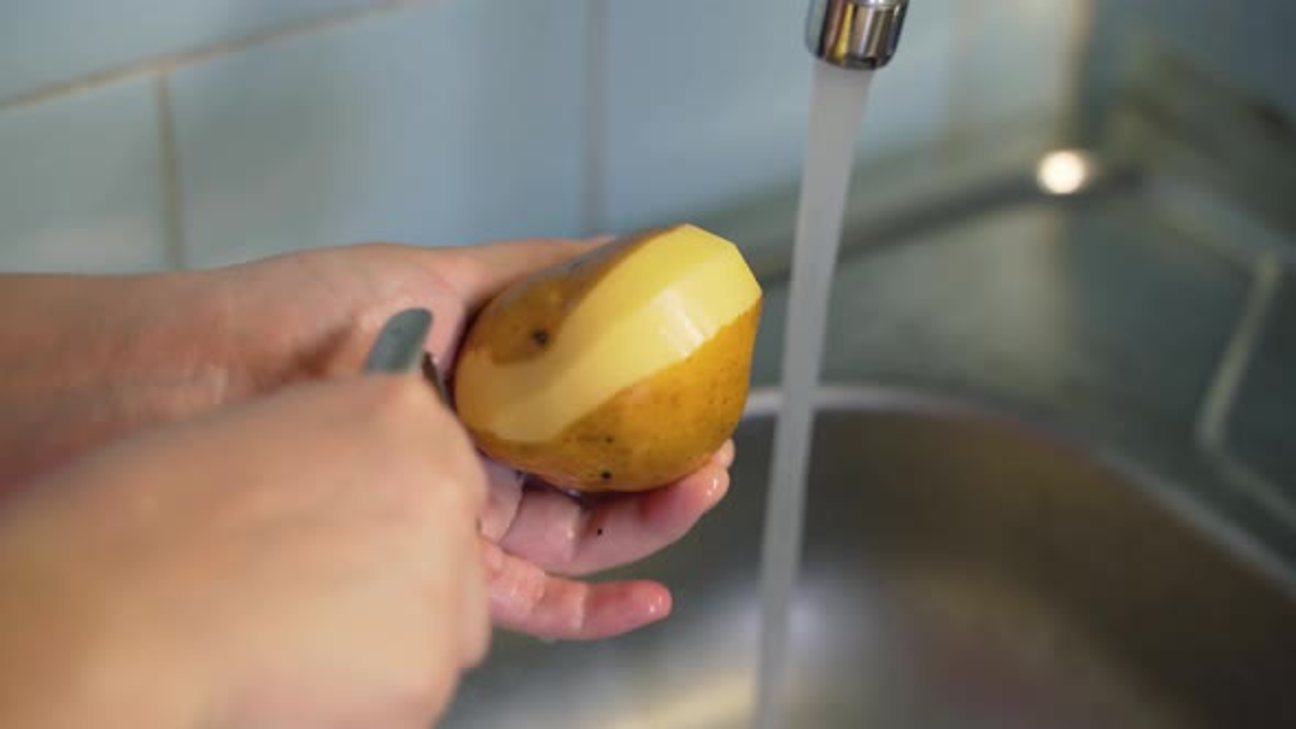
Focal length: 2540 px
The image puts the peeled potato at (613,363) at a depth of 0.643 m.
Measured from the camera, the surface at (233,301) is 0.681 m away.
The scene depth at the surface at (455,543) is 0.555 m.
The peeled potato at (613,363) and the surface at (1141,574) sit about 0.270 m from each other.
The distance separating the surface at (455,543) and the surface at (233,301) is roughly 0.154 m.
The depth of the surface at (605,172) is 0.848 m.
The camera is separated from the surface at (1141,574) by 0.839 m.
